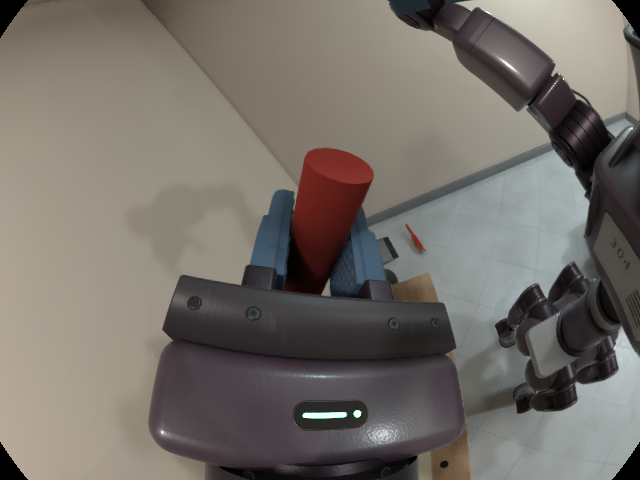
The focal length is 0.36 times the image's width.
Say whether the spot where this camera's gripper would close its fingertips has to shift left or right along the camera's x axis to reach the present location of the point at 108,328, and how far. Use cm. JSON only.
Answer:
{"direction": "left", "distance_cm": 48.5}

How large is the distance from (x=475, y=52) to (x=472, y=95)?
1.384 m

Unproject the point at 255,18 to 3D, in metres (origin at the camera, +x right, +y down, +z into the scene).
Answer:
(-0.361, -1.241, 0.808)

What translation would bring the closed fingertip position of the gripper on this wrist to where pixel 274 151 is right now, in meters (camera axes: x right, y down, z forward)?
(-0.312, -0.603, 1.349)

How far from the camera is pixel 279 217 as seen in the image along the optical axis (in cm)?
9.8

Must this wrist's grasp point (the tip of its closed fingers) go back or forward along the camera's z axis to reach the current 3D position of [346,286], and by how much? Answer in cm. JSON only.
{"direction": "back", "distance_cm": 3.5}

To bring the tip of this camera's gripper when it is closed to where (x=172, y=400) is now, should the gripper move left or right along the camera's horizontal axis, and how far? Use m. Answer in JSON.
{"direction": "left", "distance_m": 0.031}

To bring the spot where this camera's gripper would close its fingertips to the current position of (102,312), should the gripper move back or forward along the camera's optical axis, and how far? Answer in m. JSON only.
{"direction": "forward", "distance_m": 0.206}

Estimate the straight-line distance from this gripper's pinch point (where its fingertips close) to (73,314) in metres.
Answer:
0.576

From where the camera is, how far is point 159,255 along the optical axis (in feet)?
1.799

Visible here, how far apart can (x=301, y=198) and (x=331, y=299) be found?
0.125ft

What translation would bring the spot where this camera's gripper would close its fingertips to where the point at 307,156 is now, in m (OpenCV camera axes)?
(-0.001, -0.019, -0.054)

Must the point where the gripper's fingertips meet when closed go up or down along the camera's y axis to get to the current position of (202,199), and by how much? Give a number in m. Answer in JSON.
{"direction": "up", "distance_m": 0.144}

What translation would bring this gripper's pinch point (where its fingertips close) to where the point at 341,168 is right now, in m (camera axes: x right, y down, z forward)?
(0.011, -0.014, -0.054)

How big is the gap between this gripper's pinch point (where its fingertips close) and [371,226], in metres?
1.923

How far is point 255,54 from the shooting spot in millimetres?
981

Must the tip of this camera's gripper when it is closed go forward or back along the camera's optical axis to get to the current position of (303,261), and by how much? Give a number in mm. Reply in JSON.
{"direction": "back", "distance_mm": 30}

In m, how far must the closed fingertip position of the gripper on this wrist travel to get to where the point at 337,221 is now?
0.049

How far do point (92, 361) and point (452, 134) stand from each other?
209.0cm

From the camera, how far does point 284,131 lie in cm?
137.4
